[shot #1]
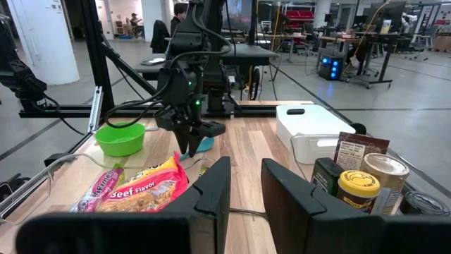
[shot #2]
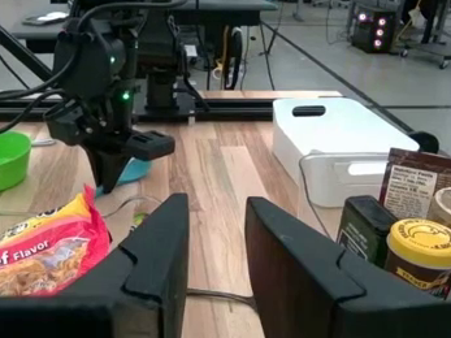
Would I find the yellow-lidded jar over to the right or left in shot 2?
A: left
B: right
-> B
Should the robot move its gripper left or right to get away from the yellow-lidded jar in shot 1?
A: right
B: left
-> B
